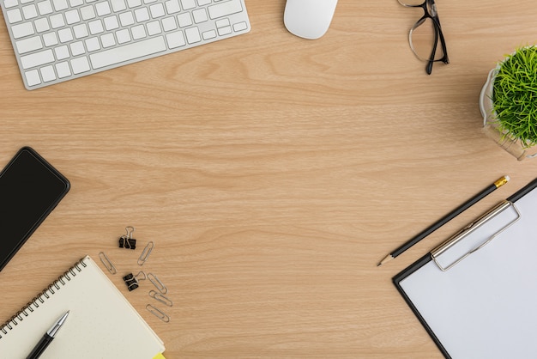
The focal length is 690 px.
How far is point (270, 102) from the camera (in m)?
0.828
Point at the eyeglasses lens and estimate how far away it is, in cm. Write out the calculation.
Pixel: (425, 40)
Opposite edges: (420, 20), (430, 58)
Span in pixels = √((430 − 420)² + (58 − 20)²) = 39 px
Actual span ≈ 4.8 cm
Depth = focal length × actual span ÷ span in pixels = 690 × 4.8 ÷ 39 = 84.9 cm
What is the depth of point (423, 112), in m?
0.835
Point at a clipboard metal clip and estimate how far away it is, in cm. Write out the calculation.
Pixel: (471, 230)
Opposite edges: (435, 262), (515, 205)
Span in pixels = √((515 − 435)² + (262 − 205)²) = 98 px
Actual span ≈ 11.7 cm
Depth = focal length × actual span ÷ span in pixels = 690 × 11.7 ÷ 98 = 82.4 cm
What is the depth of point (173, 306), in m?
0.824
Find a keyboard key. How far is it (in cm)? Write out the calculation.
Pixel: (128, 52)
Opposite edges: (91, 62), (164, 43)
Span in pixels = √((164 − 91)² + (62 − 43)²) = 75 px
Actual span ≈ 8.8 cm
Depth = focal length × actual span ÷ span in pixels = 690 × 8.8 ÷ 75 = 81.0 cm
